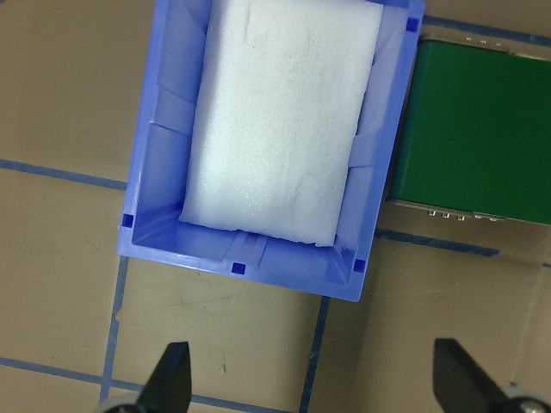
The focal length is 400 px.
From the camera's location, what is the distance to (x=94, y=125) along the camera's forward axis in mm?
450

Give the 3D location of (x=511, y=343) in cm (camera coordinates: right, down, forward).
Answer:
(27.3, 15.9, 46.5)

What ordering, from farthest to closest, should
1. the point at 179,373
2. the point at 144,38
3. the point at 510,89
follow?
the point at 144,38 → the point at 510,89 → the point at 179,373

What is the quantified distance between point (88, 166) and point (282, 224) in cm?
23.3

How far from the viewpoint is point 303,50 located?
40.7cm

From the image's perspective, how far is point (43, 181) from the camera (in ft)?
1.501

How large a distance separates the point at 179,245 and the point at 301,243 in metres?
0.144

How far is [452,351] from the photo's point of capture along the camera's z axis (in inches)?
5.24

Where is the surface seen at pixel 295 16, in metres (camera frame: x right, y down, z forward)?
(0.018, -0.194, 0.404)

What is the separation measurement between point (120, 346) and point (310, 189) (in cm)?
29.4

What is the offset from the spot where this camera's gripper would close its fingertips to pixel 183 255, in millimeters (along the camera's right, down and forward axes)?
(-89, -19, 163)

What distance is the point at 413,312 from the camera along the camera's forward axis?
464 millimetres

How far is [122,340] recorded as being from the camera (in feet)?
1.557

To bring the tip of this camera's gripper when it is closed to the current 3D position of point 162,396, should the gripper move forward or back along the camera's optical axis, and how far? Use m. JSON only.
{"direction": "back", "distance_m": 0.047}

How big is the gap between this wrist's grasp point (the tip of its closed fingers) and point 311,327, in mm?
320

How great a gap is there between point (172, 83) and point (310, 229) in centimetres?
19.8

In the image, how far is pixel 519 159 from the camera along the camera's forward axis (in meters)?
0.372

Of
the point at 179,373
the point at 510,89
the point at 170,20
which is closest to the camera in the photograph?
the point at 179,373

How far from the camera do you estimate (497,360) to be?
46.7cm

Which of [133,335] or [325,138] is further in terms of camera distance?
[133,335]

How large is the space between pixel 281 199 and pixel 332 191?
5.5 cm

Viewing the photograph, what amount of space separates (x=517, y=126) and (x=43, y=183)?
50.2 cm

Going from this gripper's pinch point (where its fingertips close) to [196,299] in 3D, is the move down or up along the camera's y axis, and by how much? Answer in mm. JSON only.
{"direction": "down", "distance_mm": 50}

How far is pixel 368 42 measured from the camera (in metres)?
0.404

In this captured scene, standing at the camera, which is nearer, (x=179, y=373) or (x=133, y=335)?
(x=179, y=373)

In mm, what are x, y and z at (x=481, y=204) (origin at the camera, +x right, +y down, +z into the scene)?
(192, -3, 376)
